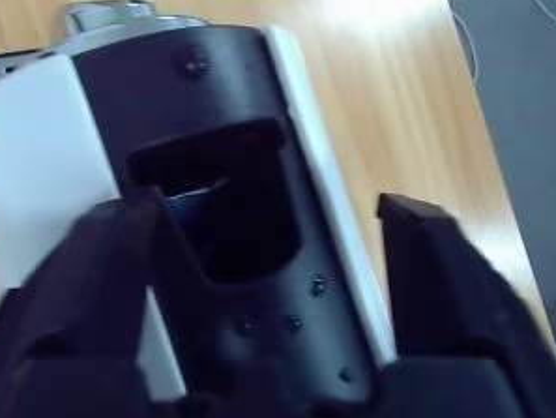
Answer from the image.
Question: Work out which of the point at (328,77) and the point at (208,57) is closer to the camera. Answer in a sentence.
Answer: The nearer to the camera, of the point at (328,77) and the point at (208,57), is the point at (208,57).

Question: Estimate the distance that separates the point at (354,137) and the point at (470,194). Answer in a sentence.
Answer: The direct distance between the point at (354,137) and the point at (470,194) works out to 12.3 centimeters.

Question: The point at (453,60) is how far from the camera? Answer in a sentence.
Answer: The distance from the camera to the point at (453,60) is 48.5 centimeters.

